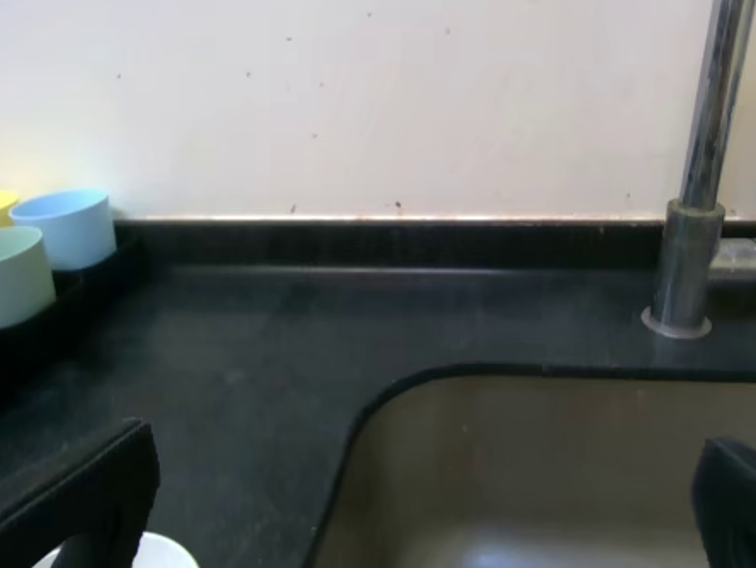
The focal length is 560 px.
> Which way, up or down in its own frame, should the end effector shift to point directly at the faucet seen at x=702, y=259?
Go down.
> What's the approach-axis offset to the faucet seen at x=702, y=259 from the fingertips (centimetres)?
It's 26.2 centimetres.
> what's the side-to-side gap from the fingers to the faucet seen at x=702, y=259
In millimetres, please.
My estimate is 178 millimetres right.
